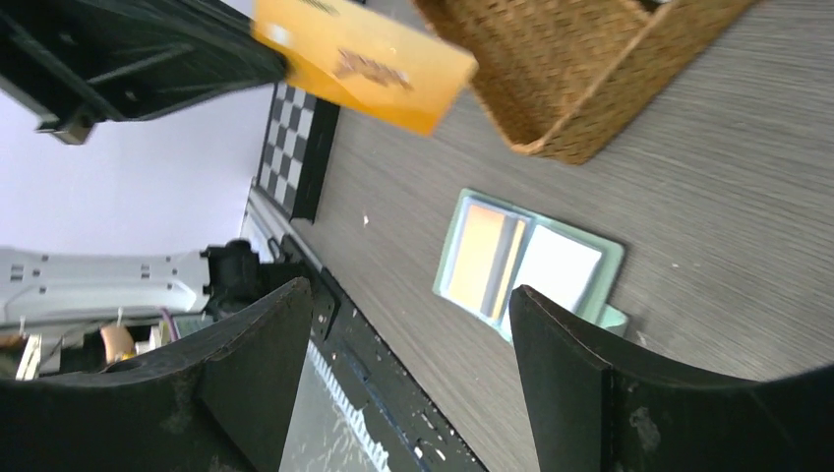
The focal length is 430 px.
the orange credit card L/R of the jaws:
left
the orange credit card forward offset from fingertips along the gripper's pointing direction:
8.0 centimeters
